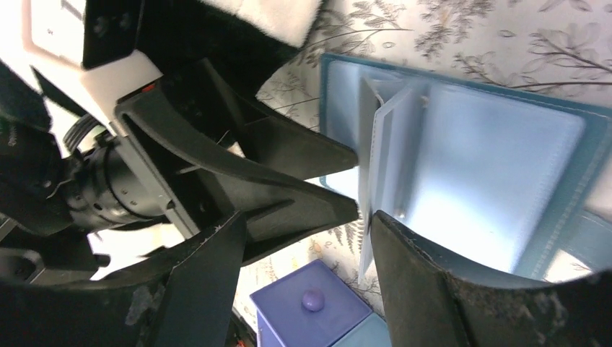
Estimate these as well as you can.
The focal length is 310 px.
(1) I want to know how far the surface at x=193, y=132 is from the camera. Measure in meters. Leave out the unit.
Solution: 0.149
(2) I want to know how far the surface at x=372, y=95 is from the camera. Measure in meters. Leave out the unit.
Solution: 0.192
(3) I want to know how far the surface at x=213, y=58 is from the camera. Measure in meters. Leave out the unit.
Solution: 0.195
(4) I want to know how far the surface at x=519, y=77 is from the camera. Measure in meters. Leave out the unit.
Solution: 0.131
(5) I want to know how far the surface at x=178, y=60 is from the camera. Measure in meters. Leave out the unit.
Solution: 0.189
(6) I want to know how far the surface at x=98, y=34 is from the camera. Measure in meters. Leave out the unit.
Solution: 0.143
